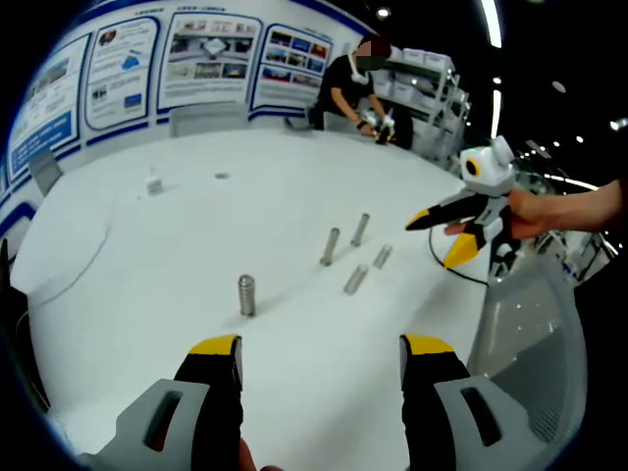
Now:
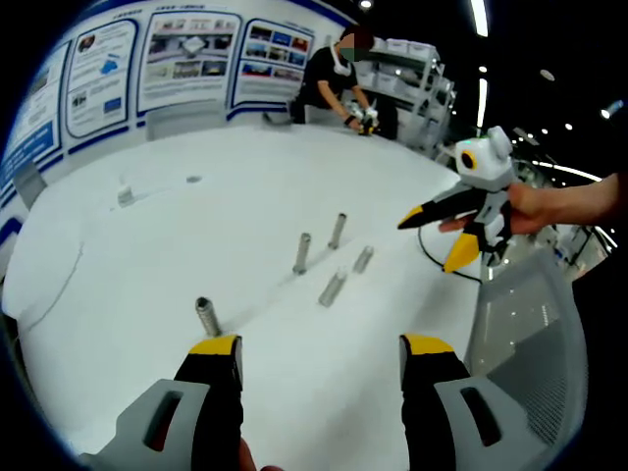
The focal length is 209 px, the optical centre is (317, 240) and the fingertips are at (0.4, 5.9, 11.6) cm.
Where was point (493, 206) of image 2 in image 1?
[493, 210]
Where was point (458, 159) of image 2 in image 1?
[463, 166]
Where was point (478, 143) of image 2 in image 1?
[481, 151]
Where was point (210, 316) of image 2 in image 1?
[250, 293]
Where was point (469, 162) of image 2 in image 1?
[473, 169]
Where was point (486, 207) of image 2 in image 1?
[486, 211]
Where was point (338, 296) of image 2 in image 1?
[360, 287]
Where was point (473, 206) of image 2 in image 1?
[477, 212]
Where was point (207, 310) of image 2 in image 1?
[249, 287]
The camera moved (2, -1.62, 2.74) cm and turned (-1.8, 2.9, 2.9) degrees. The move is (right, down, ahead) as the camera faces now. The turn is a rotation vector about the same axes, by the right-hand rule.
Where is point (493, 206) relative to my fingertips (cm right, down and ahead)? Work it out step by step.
Match in image 1: (493, 210)
Lens distortion: too large to triangulate
Depth by eye ~ 17.4 cm
Right of the camera ~ 20.1 cm
Down from the camera ~ -3.9 cm
Offset = (right, down, depth) - fingertips = (20.1, -3.9, 17.4) - (0.4, 5.9, 11.6) = (19.7, -9.8, 5.8) cm
If I closed now, would that point be between the fingertips? no
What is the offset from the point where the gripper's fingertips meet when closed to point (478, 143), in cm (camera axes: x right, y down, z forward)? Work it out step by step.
Match in image 1: (481, 151)
Lens distortion: too large to triangulate
Depth by eye ~ 17.4 cm
Right of the camera ~ 19.2 cm
Down from the camera ~ -11.5 cm
Offset = (right, down, depth) - fingertips = (19.2, -11.5, 17.4) - (0.4, 5.9, 11.6) = (18.8, -17.4, 5.8) cm
If I closed now, would that point be between the fingertips? no
